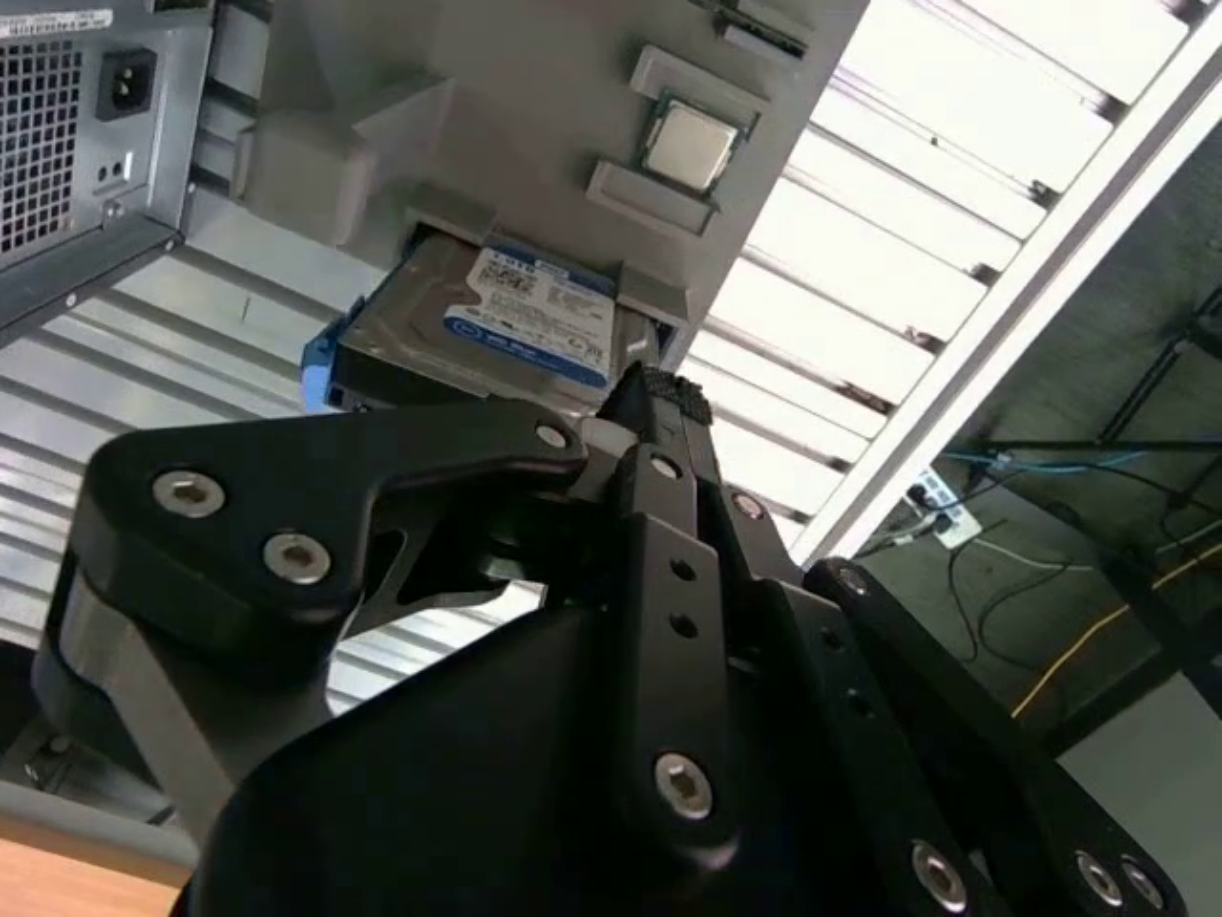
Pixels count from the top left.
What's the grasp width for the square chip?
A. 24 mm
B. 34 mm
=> B
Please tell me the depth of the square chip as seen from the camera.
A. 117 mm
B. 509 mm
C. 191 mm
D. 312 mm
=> D
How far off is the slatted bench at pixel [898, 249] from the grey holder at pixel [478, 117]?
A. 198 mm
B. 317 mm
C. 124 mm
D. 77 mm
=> A
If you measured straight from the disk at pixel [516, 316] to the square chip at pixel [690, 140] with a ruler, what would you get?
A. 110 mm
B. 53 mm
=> A
